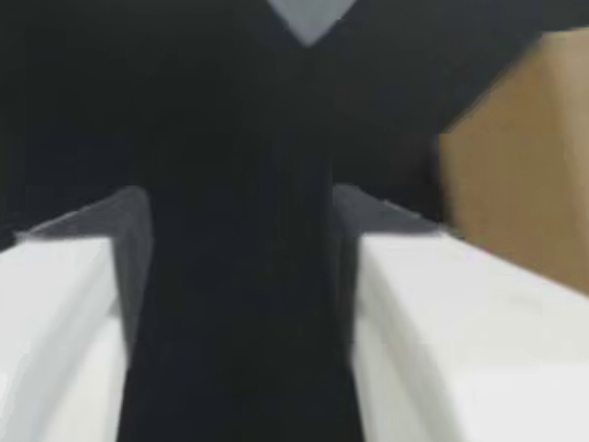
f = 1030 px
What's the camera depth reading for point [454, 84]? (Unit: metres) 0.390m
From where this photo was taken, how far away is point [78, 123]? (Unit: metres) 0.374m
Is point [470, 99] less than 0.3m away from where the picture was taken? no
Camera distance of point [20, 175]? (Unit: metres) 0.369m
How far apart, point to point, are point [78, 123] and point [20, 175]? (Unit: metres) 0.028m
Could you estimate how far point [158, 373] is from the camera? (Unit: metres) 0.364m
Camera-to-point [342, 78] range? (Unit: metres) 0.387m
